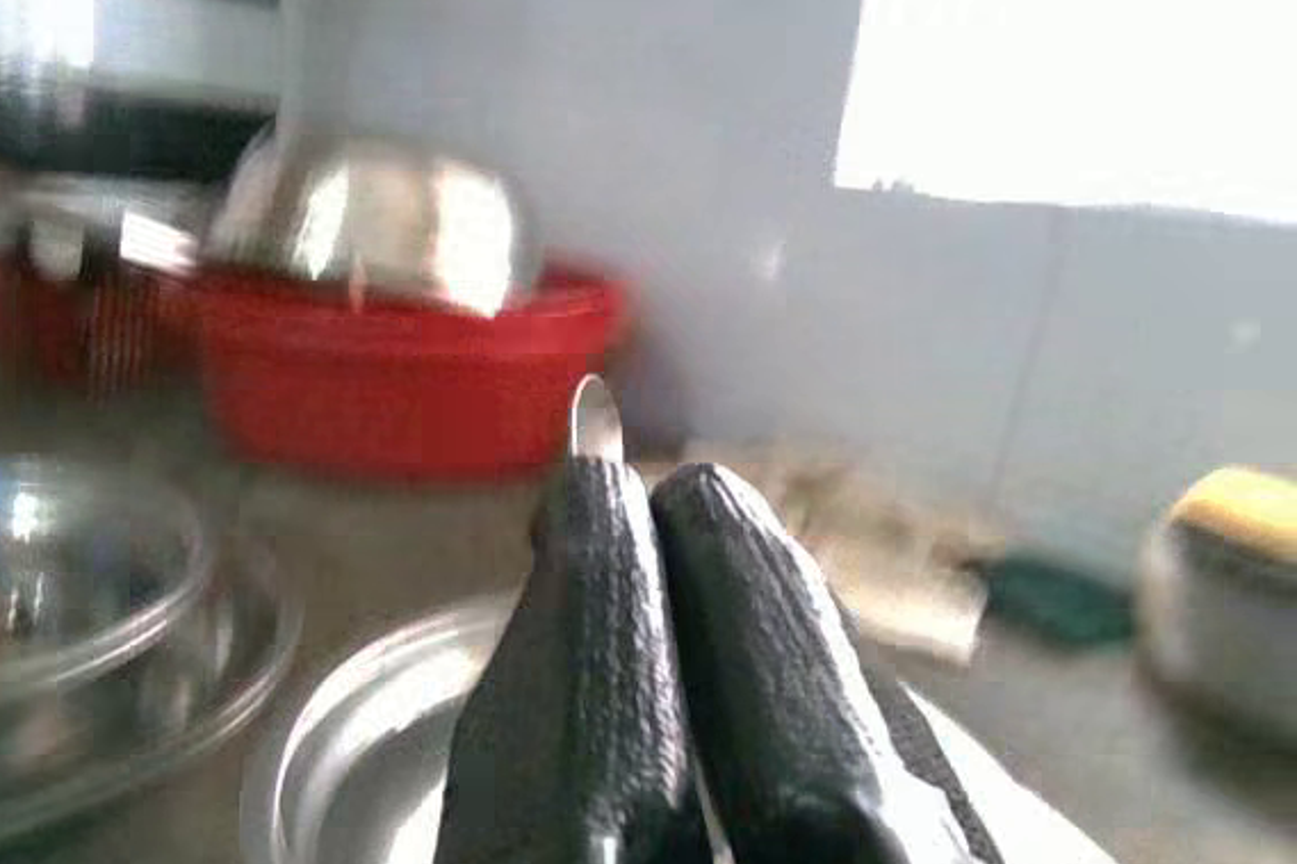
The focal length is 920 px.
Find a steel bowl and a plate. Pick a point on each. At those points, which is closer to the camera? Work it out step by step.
Steel bowl: at (377, 215), depth ≈ 47.4 cm
Plate: at (343, 785), depth ≈ 20.0 cm
Depths: 20.0 < 47.4
Answer: plate
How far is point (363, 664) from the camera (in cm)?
22.1
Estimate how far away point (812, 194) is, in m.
0.56
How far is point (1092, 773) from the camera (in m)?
0.31
